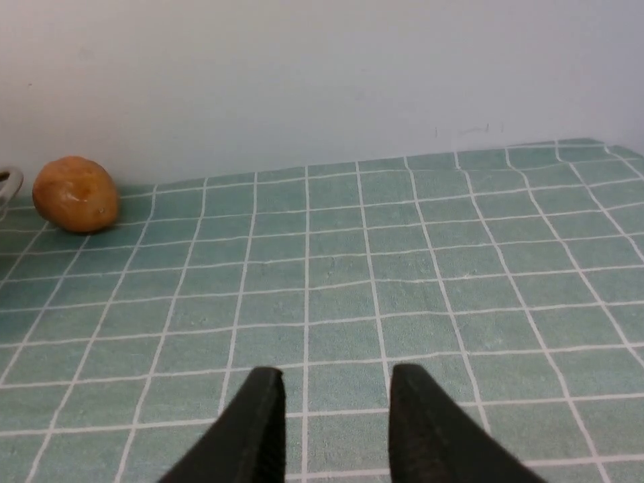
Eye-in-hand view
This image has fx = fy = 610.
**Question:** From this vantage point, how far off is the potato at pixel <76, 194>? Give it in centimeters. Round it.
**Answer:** 49

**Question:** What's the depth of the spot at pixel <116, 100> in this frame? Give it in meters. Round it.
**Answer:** 0.54

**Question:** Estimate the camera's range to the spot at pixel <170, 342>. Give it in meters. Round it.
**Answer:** 0.39

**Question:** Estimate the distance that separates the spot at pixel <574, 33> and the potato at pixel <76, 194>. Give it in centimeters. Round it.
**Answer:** 44

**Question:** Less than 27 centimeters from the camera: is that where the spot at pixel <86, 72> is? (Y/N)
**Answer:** N

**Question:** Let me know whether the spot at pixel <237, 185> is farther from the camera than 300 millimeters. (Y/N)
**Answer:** Y

